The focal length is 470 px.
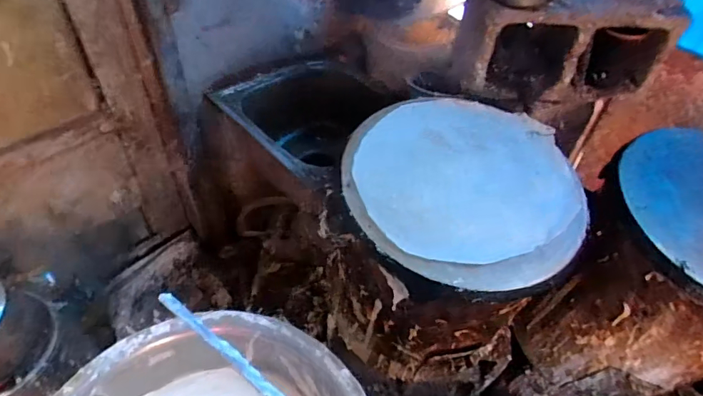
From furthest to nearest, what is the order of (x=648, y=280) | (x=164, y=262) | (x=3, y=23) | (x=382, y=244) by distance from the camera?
(x=164, y=262) → (x=3, y=23) → (x=648, y=280) → (x=382, y=244)

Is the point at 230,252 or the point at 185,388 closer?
the point at 185,388

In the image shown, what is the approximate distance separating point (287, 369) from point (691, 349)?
2.226ft

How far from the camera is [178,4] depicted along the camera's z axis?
90.6 cm

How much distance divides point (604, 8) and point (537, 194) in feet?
1.43

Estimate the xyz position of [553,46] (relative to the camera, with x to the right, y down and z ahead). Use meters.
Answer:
(0.407, -0.307, 0.939)

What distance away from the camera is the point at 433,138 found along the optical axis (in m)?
0.77

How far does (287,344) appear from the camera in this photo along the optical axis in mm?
772

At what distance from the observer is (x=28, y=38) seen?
0.88m

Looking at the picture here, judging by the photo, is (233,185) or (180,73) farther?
(233,185)

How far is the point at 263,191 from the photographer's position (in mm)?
1544

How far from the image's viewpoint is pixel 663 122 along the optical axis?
1.12 meters

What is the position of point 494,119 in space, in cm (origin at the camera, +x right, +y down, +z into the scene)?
(24.7, -13.6, 80.7)

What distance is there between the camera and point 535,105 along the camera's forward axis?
961 millimetres

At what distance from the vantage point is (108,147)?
114.9cm

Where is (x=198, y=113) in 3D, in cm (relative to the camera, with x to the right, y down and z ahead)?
(-36.6, -20.3, 110.9)

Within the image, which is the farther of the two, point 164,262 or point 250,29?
point 164,262

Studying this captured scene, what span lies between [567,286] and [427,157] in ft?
1.45

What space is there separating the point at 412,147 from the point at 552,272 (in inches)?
11.03

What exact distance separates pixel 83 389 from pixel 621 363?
93.2 cm

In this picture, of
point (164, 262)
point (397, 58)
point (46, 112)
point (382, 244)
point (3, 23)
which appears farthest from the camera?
point (164, 262)

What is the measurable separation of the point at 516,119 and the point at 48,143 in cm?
98.5

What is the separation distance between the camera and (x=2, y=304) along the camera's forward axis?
0.90 metres
